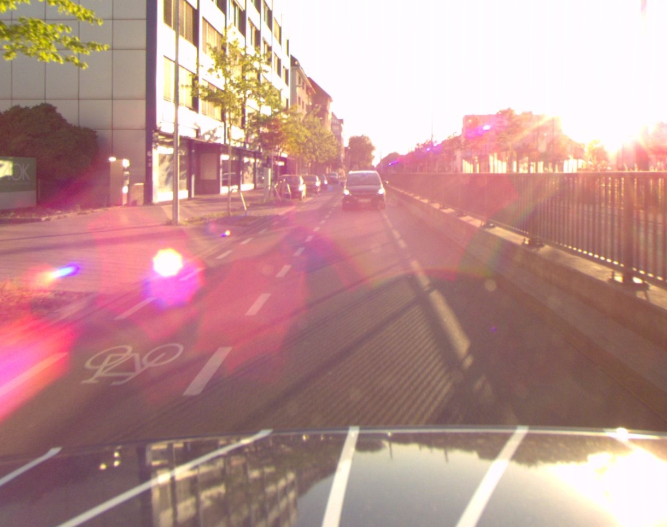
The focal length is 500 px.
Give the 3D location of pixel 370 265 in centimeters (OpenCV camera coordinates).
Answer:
(67, 1, 892)

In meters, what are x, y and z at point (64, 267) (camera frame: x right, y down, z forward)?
(-4.55, 0.01, 8.79)

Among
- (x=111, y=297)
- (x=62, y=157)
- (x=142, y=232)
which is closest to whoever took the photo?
(x=111, y=297)

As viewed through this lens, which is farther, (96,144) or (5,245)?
(96,144)

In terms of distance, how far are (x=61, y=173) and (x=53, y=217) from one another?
3506 mm

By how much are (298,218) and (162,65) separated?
8895 millimetres

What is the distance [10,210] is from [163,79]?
8.08 m

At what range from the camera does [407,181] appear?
25169 millimetres

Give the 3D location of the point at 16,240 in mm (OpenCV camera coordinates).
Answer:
(-7033, -575, 11478)

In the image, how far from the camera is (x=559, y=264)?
20.3ft

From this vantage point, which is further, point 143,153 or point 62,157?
point 143,153

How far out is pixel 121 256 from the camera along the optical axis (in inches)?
392

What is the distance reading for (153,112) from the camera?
20.1 meters

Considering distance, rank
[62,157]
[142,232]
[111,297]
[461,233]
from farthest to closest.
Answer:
[62,157]
[142,232]
[461,233]
[111,297]

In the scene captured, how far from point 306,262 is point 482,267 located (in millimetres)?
3340

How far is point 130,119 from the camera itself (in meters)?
20.3

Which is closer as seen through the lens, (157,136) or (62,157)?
(62,157)

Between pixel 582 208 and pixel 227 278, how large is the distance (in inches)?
216

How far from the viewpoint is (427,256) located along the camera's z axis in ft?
31.6

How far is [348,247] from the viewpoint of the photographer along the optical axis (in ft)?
36.3

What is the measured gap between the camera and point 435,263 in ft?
29.0

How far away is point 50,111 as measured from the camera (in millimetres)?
18042

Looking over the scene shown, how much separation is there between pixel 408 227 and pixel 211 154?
1966 cm
